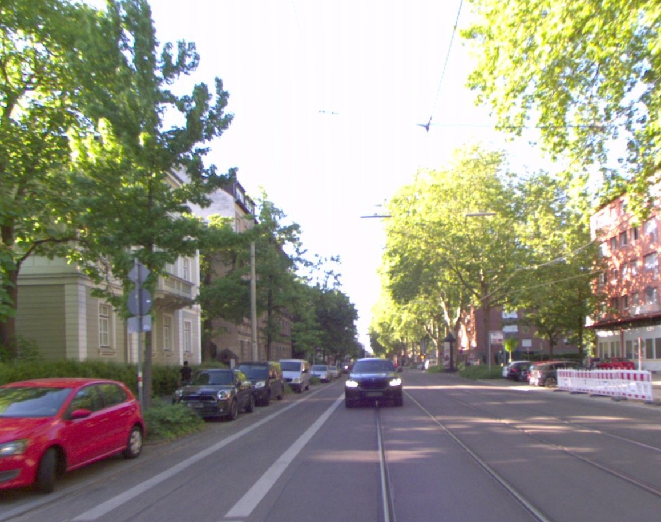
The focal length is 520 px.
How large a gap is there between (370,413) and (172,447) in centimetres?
683

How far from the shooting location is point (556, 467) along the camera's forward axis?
735cm

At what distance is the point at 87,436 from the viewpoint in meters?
7.50

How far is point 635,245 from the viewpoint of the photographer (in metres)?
43.4

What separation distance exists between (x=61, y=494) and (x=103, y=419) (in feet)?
4.44

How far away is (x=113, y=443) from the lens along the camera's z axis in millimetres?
8226

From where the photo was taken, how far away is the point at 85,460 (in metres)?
7.47

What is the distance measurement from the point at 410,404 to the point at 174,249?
1127 centimetres

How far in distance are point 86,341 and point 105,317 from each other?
2267mm

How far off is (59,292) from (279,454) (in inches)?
565

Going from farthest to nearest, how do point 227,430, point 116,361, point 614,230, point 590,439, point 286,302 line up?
1. point 614,230
2. point 286,302
3. point 116,361
4. point 227,430
5. point 590,439

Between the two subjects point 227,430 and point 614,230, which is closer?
point 227,430

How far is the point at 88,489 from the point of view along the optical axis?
23.7 feet

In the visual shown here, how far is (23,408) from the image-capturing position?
737 centimetres

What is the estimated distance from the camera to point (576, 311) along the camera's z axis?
43.8 meters

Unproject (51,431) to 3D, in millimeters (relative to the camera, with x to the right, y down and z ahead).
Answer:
(-3689, 2278, 6872)

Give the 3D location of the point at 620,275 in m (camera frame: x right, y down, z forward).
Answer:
(26.22, 1.37, 45.83)

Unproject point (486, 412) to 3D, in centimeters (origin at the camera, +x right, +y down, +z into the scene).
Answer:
(502, 481, 1578)

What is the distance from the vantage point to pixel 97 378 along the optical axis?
1735cm

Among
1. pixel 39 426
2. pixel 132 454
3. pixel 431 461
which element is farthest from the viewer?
pixel 132 454

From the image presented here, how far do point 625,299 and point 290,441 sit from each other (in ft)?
144

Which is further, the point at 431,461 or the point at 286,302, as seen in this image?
the point at 286,302

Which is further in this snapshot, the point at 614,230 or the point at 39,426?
the point at 614,230
